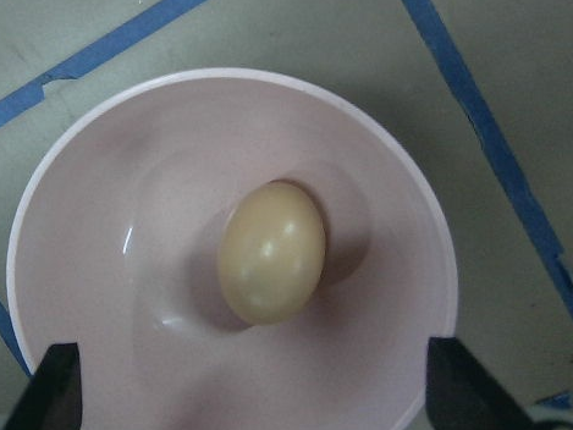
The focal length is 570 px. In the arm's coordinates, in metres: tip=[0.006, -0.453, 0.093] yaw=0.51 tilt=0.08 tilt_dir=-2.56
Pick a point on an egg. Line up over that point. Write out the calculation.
Egg: pixel (273, 247)
Spot straight below the gripper: (250, 283)
Offset right in the picture ~ 0.009 m
Offset up in the picture ~ 0.013 m
Picture right, in the arm's axes = (cos(yaw), sin(yaw)) = (cos(0.51), sin(0.51)) = (0.873, 0.488)
Picture up, in the arm's axes = (-sin(yaw), cos(yaw)) = (-0.488, 0.873)
Move = offset right * picture right + offset up * picture up = 0.009 * (0.873, 0.488) + 0.013 * (-0.488, 0.873) = (0.002, 0.016) m
New position = tip + move = (0.006, -0.453) + (0.002, 0.016) = (0.008, -0.437) m
Distance to move = sqrt(0.002**2 + 0.016**2) = 0.016 m
Lined up before moving (within 0.02 m)? 0.016 < 0.02, so yes
